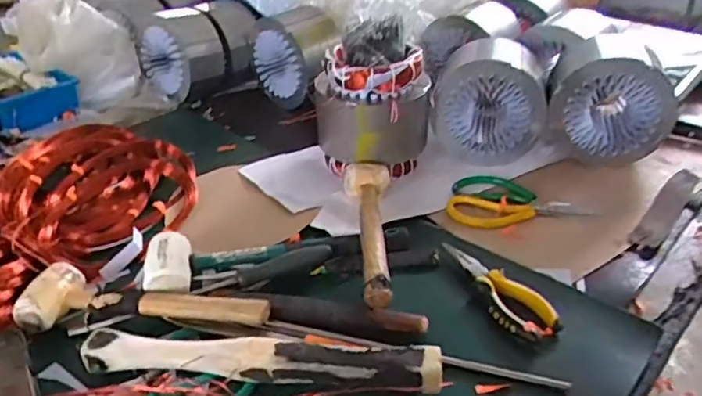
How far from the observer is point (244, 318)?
59.7 centimetres

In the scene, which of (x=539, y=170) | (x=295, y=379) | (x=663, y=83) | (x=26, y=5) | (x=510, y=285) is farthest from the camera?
(x=26, y=5)

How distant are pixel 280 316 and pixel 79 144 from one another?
0.435 m

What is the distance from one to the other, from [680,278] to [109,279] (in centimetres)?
63.4

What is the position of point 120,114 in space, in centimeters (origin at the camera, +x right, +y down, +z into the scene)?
(-38.4, -13.9, 100.9)

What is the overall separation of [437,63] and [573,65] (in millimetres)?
227

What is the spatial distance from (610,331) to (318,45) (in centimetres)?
62.1

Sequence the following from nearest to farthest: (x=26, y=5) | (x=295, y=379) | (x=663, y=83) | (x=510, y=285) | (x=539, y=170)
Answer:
(x=295, y=379), (x=510, y=285), (x=663, y=83), (x=539, y=170), (x=26, y=5)

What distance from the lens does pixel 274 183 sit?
0.863 m

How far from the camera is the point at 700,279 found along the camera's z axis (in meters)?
0.647

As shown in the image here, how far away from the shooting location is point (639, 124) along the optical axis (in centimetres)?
81.3

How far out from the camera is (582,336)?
56.9cm

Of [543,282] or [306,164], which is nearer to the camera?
[543,282]

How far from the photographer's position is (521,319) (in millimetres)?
579

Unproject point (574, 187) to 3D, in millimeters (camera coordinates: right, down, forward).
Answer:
(308, -15, 834)

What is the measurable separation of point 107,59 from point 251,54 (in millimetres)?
240

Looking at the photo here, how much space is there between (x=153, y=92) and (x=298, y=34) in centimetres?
28.6

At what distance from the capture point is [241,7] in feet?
3.556

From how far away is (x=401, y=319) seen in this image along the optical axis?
0.586m

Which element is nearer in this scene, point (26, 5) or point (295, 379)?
point (295, 379)

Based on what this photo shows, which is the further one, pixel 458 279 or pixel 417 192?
pixel 417 192

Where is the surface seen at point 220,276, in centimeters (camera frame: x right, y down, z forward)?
(-14.6, 8.8, 67.6)

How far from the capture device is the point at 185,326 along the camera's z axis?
0.611m
